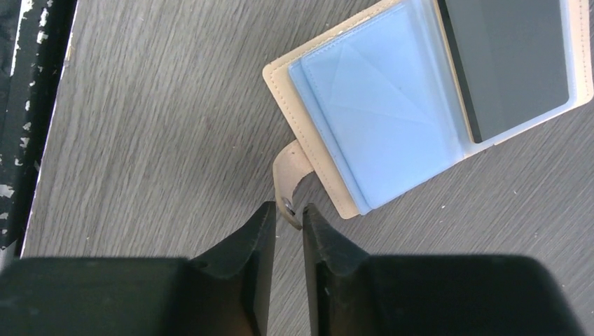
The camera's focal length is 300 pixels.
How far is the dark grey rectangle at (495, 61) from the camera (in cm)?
16.0
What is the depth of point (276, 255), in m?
0.198
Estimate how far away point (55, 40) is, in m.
0.133
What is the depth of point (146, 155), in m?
0.159
